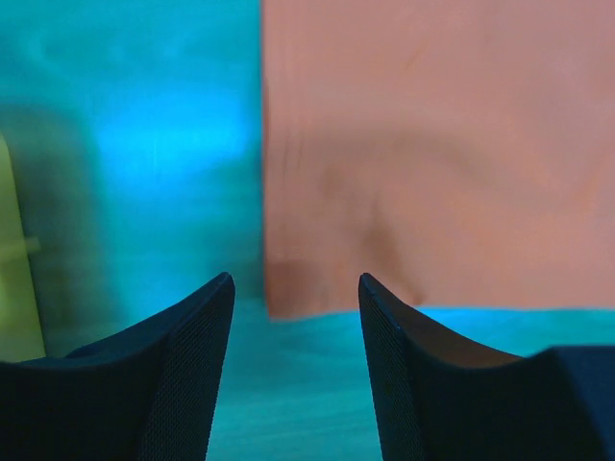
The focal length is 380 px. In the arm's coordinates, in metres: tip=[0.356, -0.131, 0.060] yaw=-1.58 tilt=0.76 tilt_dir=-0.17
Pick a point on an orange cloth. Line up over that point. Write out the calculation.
Orange cloth: at (440, 132)
Where the gripper would land: (285, 261)
Offset right in the image ≈ 0.079 m
Offset up in the image ≈ 0.065 m
Image right, in the arm's axes = (cos(yaw), sin(yaw)) = (cos(-1.58), sin(-1.58)) = (-0.009, -1.000)
Image up, in the arm's axes = (-sin(yaw), cos(yaw)) = (1.000, -0.009)
Move = offset right × image right + offset up × image up = 0.079 × (-0.009, -1.000) + 0.065 × (1.000, -0.009) = (0.064, -0.080) m
New position = tip + move = (0.356, -0.131) + (0.064, -0.080) = (0.420, -0.211) m
Length of the move = √(0.064² + (-0.080)²) = 0.102 m
Lined up before moving (within 0.02 m)? 0.102 ≥ 0.02, so no
